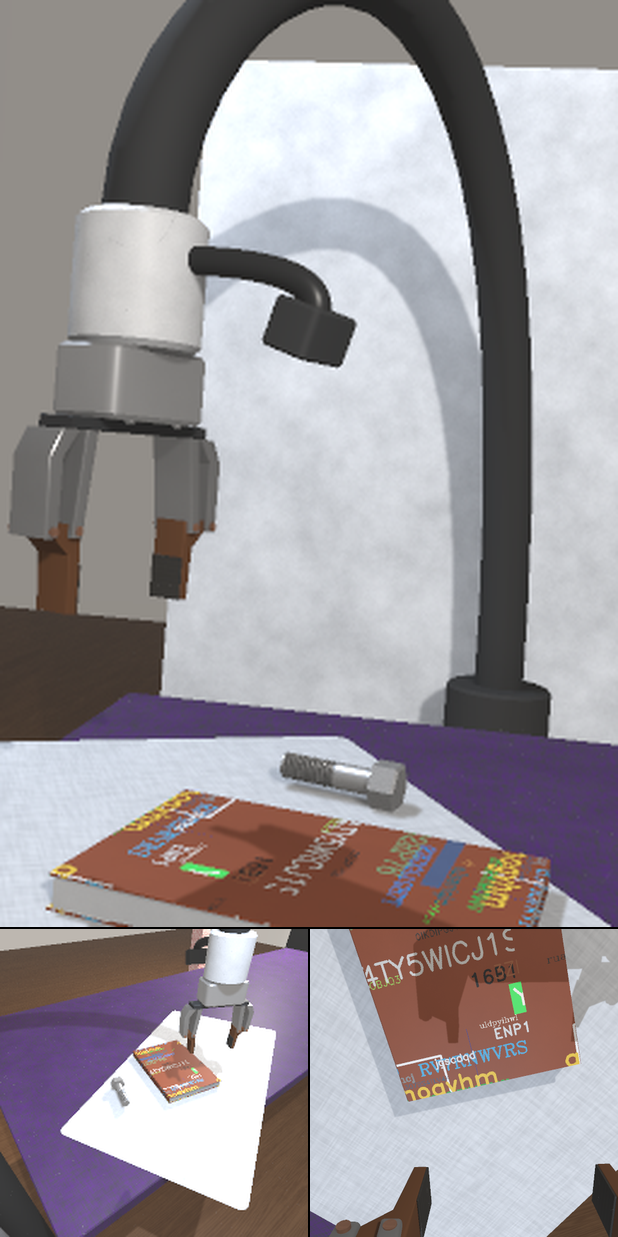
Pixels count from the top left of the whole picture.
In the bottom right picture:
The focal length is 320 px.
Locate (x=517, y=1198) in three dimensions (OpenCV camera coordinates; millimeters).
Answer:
(49, 105, 289)

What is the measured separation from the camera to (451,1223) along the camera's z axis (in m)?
0.30

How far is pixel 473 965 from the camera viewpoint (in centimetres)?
21.2

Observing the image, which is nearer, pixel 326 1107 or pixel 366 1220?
pixel 326 1107

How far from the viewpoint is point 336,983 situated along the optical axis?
239 mm

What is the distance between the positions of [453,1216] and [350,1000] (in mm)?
209

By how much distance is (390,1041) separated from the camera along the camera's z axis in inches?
9.20

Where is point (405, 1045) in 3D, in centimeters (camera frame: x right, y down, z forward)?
(-4.2, -2.7, 23.4)

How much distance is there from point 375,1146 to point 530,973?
190 millimetres

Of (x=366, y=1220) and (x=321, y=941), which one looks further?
(x=366, y=1220)

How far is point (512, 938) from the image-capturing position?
205 millimetres

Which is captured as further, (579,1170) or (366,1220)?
(366,1220)

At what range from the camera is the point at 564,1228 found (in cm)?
103.9

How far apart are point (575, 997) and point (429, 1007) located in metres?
0.11

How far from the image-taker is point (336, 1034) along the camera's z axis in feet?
0.82

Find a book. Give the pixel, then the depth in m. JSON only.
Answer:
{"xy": [470, 1004], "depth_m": 0.221}

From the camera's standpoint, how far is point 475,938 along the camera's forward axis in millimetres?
207

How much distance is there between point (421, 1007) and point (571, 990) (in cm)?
10.9
